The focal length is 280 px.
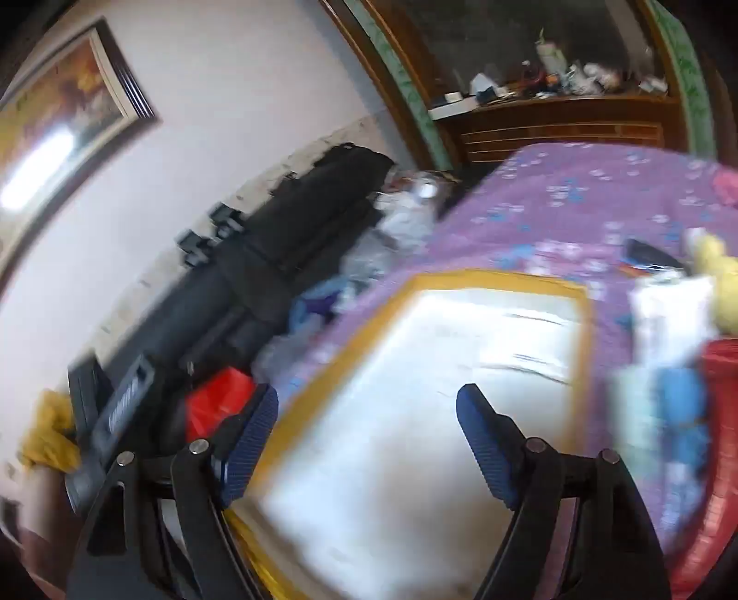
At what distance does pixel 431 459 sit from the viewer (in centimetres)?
18.8

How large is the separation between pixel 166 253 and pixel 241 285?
46.0cm

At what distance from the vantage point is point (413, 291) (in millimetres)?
322

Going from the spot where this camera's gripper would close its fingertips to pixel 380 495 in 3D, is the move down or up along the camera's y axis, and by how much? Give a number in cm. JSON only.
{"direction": "down", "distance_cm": 10.6}

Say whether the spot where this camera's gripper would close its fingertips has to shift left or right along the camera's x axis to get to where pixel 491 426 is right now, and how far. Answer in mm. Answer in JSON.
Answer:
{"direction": "right", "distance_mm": 40}

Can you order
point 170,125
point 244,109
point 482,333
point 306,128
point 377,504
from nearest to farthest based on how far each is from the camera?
point 377,504
point 482,333
point 170,125
point 244,109
point 306,128

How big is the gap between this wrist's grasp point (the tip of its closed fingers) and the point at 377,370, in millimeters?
159

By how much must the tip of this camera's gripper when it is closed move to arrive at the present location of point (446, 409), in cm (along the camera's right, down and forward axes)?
(6.2, 4.5, 8.6)

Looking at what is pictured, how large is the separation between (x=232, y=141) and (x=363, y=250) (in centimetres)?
92.4

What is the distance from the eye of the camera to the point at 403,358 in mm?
280

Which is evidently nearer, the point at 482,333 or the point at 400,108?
the point at 482,333

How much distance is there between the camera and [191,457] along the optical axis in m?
0.063

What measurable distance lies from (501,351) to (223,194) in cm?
137.2

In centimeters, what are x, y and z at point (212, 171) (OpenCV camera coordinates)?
(-75.4, -66.8, 110.1)

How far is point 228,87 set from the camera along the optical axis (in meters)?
1.002

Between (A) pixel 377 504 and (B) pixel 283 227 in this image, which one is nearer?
(A) pixel 377 504

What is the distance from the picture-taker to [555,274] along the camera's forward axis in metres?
0.246

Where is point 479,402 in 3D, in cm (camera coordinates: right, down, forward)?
(4.1, 3.4, 9.5)

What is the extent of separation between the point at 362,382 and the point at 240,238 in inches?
40.89

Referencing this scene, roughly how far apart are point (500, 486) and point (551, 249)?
0.296 meters

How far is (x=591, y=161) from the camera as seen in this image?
1.127 ft

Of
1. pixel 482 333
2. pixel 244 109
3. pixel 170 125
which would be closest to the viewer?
pixel 482 333

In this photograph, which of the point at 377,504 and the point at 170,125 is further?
the point at 170,125

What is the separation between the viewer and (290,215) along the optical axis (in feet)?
3.836

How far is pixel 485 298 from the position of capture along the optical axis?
257mm

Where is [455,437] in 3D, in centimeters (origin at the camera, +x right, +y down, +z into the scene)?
(6.6, 9.7, 19.3)

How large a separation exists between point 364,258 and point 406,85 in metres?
1.109
